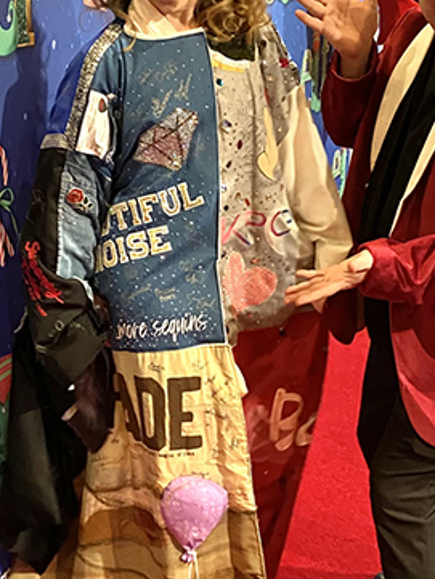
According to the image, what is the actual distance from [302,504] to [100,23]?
1.48m

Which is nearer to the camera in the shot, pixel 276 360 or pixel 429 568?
pixel 429 568

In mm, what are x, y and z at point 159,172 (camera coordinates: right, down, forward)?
(-106, -216, 1845)

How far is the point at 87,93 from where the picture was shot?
5.89 ft

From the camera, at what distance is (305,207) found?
2.06 metres

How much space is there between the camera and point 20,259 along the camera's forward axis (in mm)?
1997

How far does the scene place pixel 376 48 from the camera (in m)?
2.04

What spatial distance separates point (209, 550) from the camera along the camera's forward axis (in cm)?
205

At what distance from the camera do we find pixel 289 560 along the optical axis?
8.66 ft

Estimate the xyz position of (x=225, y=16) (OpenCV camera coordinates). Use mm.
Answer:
(16, -515, 1889)

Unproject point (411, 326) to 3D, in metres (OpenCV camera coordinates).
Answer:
(0.36, 0.07, 1.81)

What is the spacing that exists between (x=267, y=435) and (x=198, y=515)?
32 centimetres

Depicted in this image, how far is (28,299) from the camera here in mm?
1927

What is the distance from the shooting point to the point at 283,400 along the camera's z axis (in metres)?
2.23

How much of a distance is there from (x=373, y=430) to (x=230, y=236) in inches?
20.6

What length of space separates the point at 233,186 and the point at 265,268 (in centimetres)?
21

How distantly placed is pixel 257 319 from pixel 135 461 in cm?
38

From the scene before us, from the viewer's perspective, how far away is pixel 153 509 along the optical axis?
2.02m

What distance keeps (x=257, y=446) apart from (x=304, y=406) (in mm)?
145
